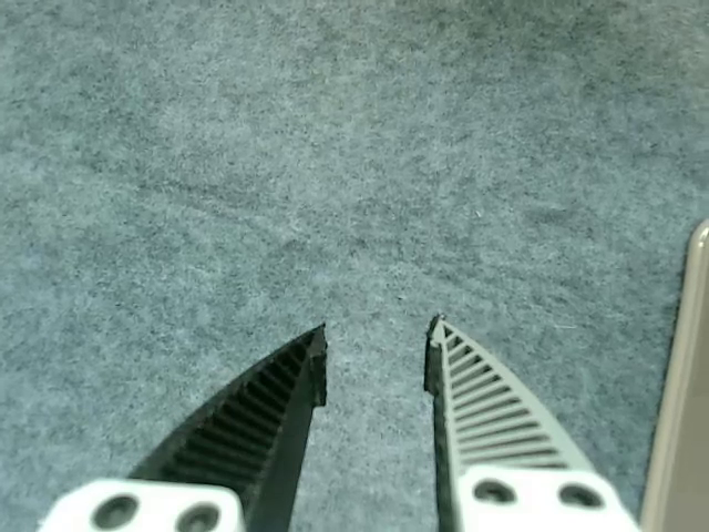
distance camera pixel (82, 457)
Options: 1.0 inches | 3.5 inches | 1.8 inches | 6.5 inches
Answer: 6.5 inches
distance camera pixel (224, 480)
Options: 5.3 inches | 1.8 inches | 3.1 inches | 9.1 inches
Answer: 3.1 inches
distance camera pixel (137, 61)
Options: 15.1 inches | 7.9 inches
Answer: 7.9 inches
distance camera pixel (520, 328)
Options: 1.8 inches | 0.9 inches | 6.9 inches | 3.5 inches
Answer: 6.9 inches
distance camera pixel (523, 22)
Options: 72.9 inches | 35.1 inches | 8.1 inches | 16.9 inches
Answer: 8.1 inches
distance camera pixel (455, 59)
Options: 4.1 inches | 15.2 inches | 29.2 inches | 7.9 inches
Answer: 7.9 inches
